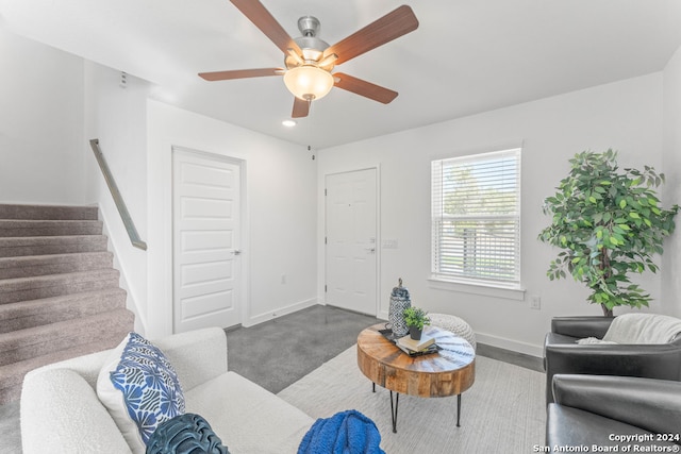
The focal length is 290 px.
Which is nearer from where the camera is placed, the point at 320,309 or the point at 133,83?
the point at 133,83

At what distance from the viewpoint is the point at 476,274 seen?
10.9 ft

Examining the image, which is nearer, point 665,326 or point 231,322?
point 665,326

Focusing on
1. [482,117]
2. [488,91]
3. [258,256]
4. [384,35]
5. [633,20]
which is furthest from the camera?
[258,256]

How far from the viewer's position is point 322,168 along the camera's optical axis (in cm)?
471

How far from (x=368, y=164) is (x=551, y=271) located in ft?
8.20

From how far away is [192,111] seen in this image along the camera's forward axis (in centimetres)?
318

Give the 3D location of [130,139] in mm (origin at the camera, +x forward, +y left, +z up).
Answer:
(3068, 2186, 908)

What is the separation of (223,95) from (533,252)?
338 cm

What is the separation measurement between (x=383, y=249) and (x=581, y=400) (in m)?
2.82

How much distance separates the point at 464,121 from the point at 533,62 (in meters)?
1.13

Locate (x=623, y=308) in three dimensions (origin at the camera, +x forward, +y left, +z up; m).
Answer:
(2.56, -2.45, -0.71)

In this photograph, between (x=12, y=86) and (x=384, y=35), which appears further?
(x=12, y=86)

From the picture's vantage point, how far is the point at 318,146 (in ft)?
14.9

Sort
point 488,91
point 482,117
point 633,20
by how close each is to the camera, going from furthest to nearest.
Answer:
1. point 482,117
2. point 488,91
3. point 633,20

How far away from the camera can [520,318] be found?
3.01 meters

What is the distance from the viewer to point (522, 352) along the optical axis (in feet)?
9.78

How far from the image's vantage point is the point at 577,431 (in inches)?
45.8

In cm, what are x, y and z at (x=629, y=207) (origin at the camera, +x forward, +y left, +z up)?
(202, -198, 13)

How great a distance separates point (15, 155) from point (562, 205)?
6.15 m

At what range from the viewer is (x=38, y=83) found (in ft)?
12.9

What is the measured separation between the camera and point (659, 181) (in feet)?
7.16

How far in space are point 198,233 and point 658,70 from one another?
4.47 meters
